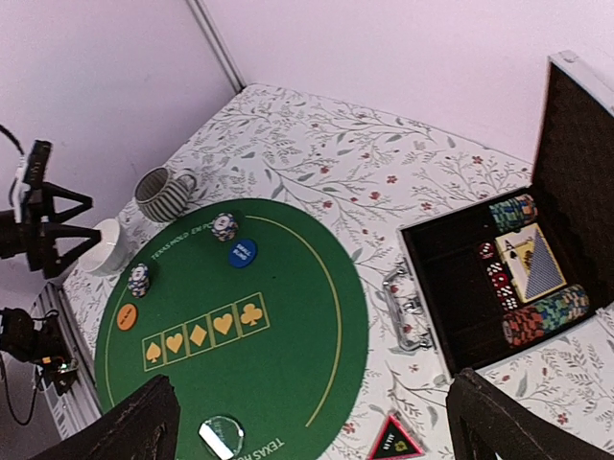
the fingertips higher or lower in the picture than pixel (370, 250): lower
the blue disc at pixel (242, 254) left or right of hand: left
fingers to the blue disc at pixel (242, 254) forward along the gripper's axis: 371 mm
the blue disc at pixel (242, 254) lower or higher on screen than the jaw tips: higher
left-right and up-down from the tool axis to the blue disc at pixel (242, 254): left by 102 mm, down by 160 mm
